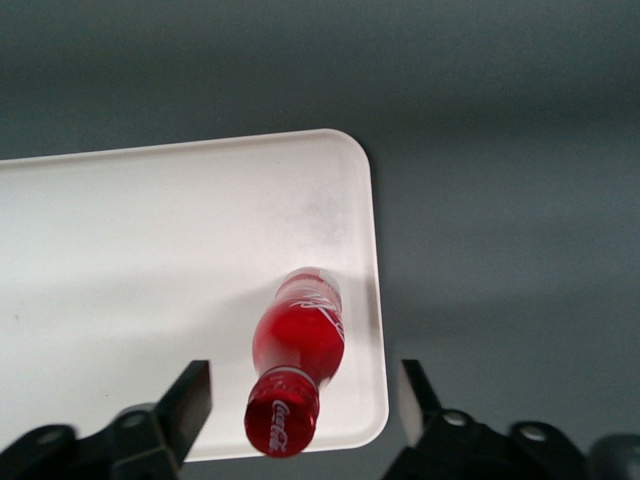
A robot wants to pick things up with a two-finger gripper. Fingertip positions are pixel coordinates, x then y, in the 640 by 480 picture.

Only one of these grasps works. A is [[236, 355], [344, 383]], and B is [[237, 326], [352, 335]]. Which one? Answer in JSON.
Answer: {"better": "A", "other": "slips"}

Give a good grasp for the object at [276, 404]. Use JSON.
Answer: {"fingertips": [[229, 376], [341, 394]]}

